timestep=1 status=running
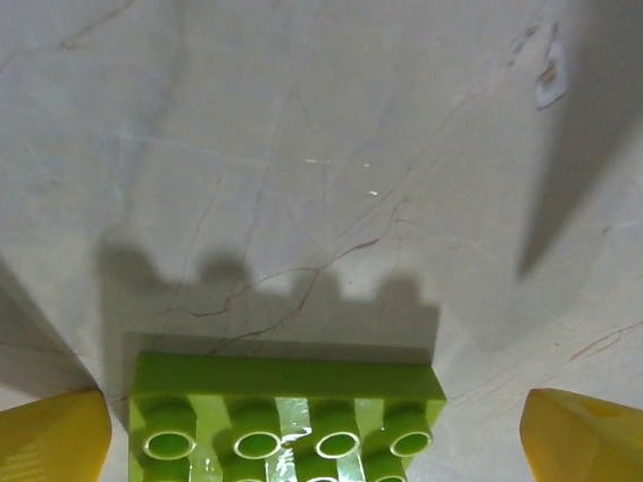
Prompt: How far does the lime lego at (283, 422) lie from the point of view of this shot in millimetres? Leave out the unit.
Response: 88

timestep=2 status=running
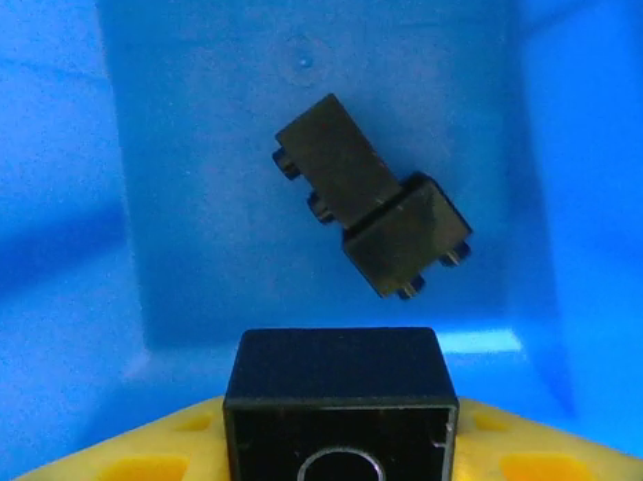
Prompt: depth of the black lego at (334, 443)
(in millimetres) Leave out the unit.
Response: 74

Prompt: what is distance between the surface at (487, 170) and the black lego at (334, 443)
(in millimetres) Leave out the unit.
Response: 122

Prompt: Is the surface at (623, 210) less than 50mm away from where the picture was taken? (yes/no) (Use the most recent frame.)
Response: No

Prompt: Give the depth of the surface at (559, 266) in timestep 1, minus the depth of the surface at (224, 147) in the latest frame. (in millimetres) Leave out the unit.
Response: -86

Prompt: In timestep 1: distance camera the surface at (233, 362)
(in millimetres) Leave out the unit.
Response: 87

